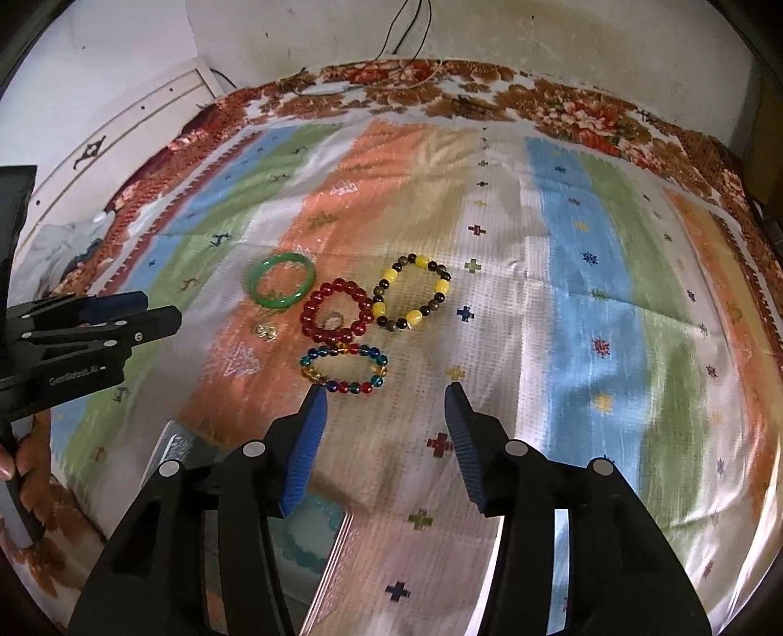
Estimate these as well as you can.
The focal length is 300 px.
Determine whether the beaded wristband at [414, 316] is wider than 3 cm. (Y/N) Y.
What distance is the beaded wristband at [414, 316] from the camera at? I'd say 26.0 cm.
